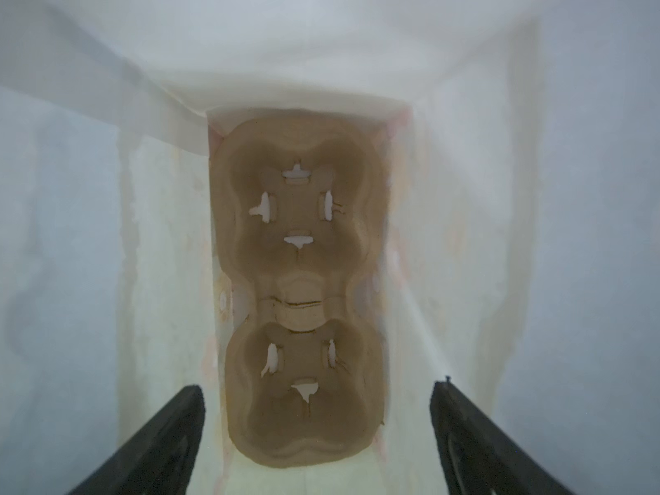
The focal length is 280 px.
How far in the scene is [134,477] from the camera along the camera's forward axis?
6.1 cm

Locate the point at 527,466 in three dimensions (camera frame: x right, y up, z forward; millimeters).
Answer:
(42, -44, 63)

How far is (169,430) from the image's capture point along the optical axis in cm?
7.4

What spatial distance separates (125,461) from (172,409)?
0.018 meters

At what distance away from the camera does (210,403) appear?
0.588 feet

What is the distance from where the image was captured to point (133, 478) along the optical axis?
60 millimetres

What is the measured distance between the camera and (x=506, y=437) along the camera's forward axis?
0.072 meters

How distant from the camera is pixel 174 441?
0.252ft

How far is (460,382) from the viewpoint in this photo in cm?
17.3

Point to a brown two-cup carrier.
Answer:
[300,291]

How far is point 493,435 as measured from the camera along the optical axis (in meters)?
0.072

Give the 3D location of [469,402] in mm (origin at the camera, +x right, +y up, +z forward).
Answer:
(40, -41, 83)
